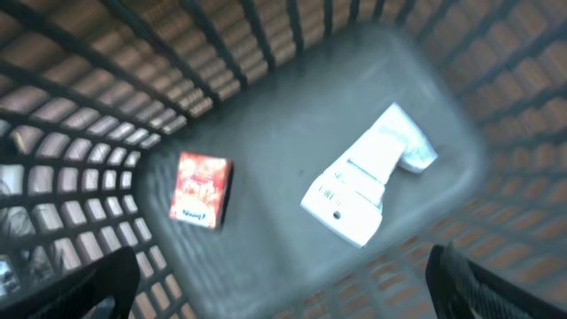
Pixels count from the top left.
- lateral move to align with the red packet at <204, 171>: 8.6 centimetres to the left
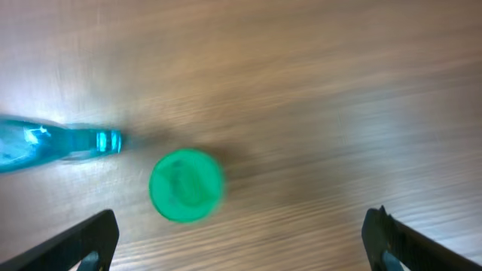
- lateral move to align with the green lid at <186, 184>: 4.7 centimetres to the left
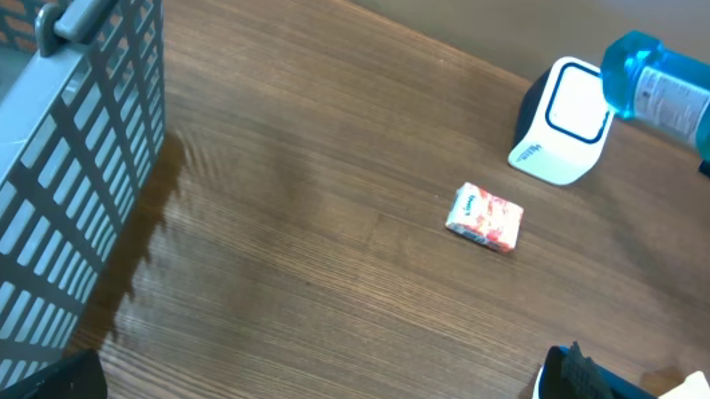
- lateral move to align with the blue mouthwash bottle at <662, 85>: 26.3 centimetres to the right
